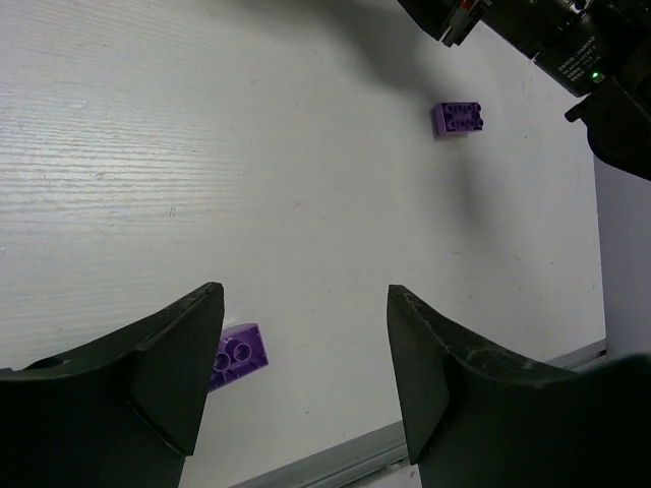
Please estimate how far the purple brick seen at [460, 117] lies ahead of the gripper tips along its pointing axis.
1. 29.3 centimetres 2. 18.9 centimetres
1. 29.3 centimetres
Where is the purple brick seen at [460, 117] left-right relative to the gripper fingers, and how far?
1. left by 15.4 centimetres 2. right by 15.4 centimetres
2. right by 15.4 centimetres
